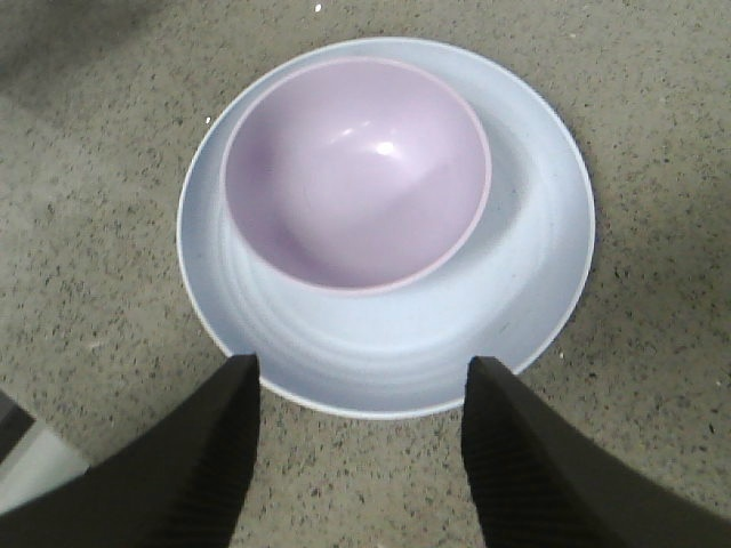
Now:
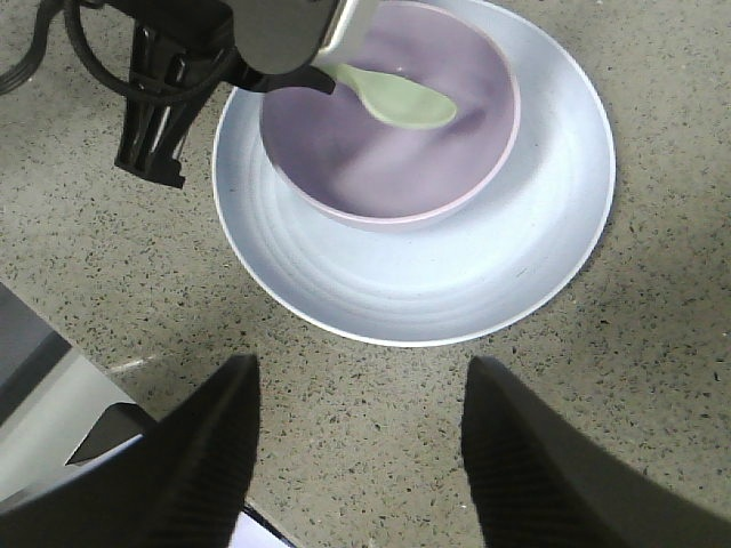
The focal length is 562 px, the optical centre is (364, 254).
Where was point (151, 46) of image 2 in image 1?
moved
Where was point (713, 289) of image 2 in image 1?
[704, 335]
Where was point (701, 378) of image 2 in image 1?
[697, 431]
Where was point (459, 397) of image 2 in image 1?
[446, 462]
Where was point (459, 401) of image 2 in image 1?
[446, 465]
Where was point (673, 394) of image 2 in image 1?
[668, 450]
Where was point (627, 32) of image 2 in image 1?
[602, 66]
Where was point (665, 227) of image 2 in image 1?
[651, 271]
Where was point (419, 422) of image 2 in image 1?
[405, 492]
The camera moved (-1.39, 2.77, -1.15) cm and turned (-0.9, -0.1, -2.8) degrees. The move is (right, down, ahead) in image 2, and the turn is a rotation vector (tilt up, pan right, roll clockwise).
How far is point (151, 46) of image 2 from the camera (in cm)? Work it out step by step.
Match in image 1: it moved, so can't triangulate
Estimated depth ≈ 21.1 cm
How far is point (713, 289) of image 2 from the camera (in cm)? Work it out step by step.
Match in image 1: (704, 335)
Lens distortion: small
Without the rotation = (704, 335) rotated by (0.9, 0.1, 2.8) degrees = (700, 343)
Parallax in y = 343 - 289 = 54 px
Pixels from centre = 343 - 254 = 89 px
Depth = (focal length * move down - pixels from centre * move ahead) / parallax = (562 * 2.77 - 89 * (-1.15)) / 54 = (1556.74 - (-102.35)) / 54 = 1659.09 / 54 = 30.7 cm
